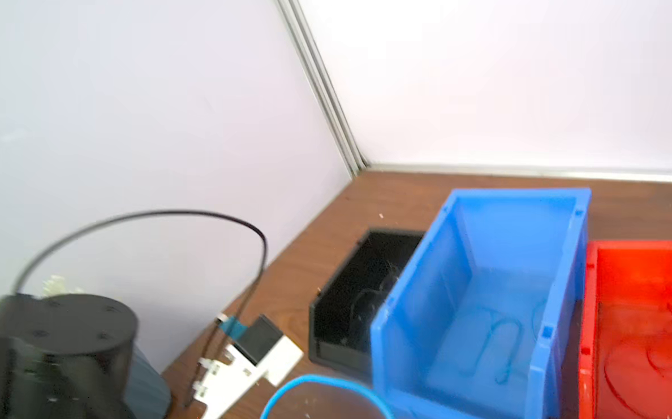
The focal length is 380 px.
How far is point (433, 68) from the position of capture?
65.0 centimetres

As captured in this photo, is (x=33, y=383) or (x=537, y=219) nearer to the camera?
(x=33, y=383)

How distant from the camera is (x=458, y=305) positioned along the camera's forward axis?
0.46 metres

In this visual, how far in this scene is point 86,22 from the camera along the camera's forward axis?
581 millimetres

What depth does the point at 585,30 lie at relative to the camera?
1.562ft

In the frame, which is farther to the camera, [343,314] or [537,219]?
[343,314]

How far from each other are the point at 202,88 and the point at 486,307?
55.5cm

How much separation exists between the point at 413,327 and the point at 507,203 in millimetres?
167

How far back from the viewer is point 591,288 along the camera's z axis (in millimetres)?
316

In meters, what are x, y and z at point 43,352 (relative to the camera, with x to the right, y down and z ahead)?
(-0.146, 0.069, 0.205)

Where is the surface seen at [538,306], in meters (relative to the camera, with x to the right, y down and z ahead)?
(0.237, 0.106, 0.407)

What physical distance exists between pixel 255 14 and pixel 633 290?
2.328ft

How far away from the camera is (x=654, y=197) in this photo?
473mm

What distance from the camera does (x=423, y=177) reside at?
0.77 meters

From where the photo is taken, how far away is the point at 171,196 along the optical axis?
26.12 inches

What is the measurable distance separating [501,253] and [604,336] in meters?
0.14

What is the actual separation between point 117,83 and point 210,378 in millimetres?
478

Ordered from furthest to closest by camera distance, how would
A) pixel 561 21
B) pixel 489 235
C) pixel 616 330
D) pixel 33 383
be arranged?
pixel 561 21 → pixel 489 235 → pixel 616 330 → pixel 33 383

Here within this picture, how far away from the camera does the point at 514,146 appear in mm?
627

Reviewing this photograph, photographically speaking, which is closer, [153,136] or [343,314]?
[343,314]

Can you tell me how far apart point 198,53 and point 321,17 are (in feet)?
0.75

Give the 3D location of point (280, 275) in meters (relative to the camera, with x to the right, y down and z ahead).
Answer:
(-0.095, 0.115, 0.692)

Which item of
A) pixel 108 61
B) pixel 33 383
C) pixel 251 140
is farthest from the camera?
pixel 251 140
